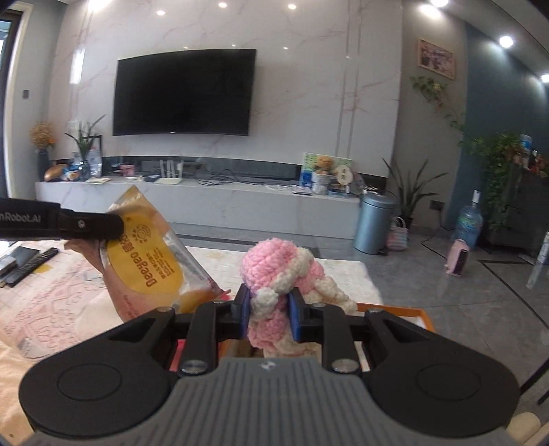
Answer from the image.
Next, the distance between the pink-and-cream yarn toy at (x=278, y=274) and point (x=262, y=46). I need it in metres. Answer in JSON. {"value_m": 2.05}
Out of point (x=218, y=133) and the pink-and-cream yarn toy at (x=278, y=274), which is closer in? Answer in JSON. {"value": "pink-and-cream yarn toy at (x=278, y=274)"}
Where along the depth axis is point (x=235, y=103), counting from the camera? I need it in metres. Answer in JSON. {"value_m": 1.69}
